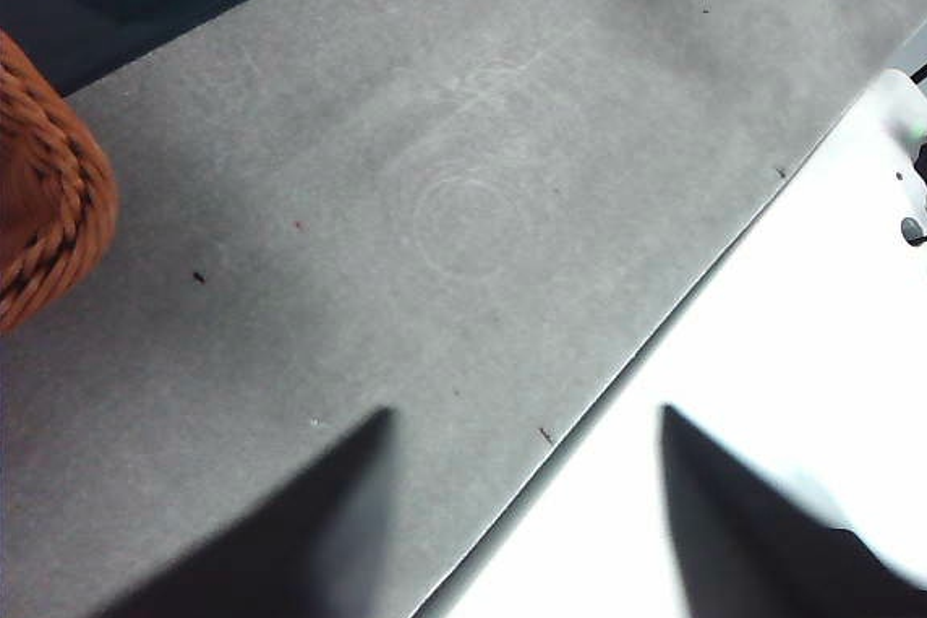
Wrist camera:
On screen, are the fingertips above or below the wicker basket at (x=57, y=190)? The fingertips appear below the wicker basket at (x=57, y=190) in the image.
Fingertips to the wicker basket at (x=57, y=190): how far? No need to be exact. Around 18 centimetres to the wicker basket at (x=57, y=190).
